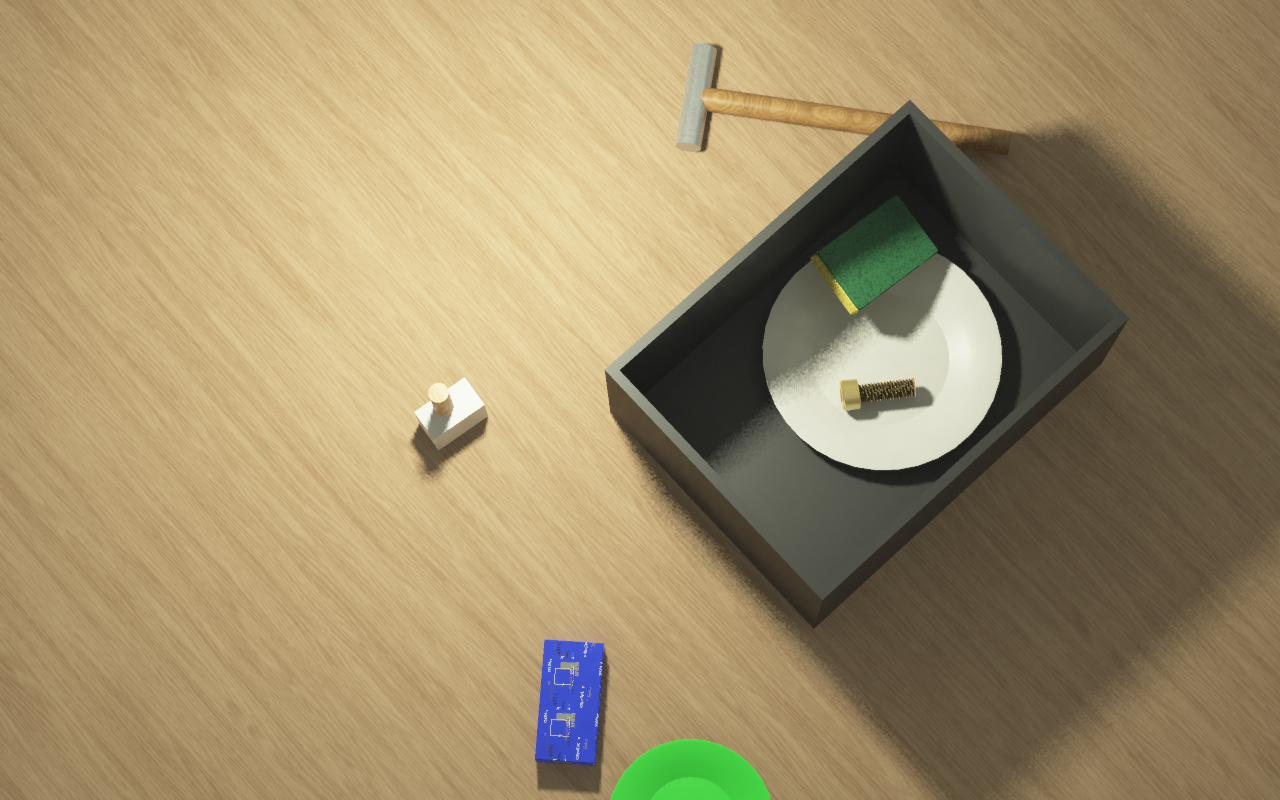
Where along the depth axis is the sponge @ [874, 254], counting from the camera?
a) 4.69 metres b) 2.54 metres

b

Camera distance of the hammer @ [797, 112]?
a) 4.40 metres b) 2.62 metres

b

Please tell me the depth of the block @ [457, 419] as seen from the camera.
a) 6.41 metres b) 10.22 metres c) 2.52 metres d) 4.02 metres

c

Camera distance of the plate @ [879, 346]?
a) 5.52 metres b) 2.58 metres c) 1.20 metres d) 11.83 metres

b

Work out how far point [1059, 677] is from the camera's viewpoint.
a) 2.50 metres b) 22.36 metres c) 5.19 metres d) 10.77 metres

a

